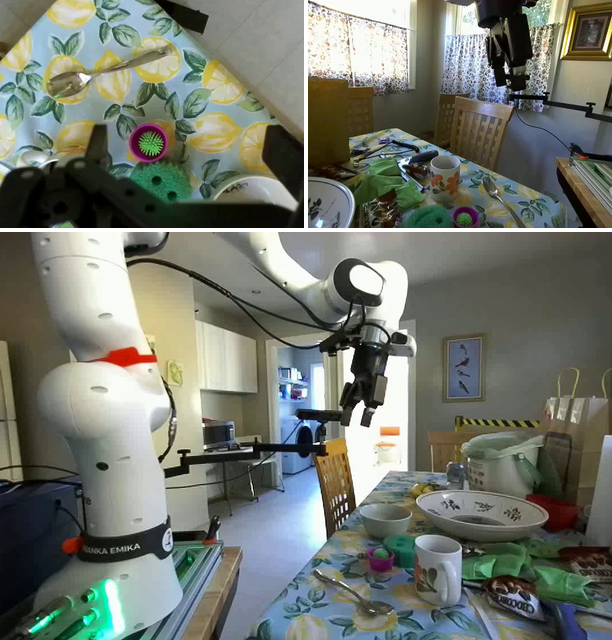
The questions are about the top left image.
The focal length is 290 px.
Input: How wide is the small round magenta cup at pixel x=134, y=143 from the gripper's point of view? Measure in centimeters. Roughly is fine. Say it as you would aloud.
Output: six centimetres
